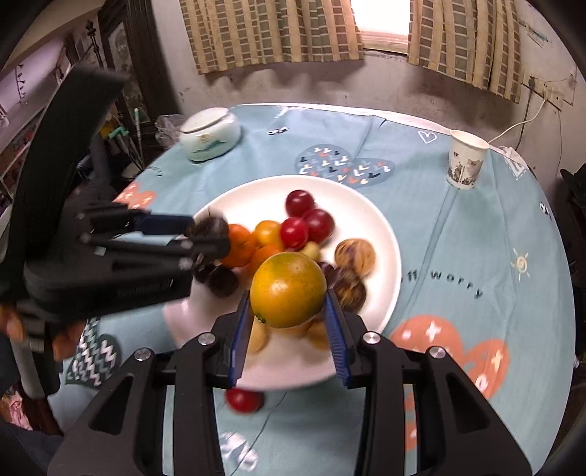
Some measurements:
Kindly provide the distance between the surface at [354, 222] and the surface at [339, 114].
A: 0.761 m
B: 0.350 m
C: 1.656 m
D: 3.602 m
B
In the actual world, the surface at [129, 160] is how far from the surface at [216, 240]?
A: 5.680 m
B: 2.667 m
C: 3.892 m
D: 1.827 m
B
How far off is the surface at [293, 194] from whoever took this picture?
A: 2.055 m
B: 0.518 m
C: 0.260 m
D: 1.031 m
C
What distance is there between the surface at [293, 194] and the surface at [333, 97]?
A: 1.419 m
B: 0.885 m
B
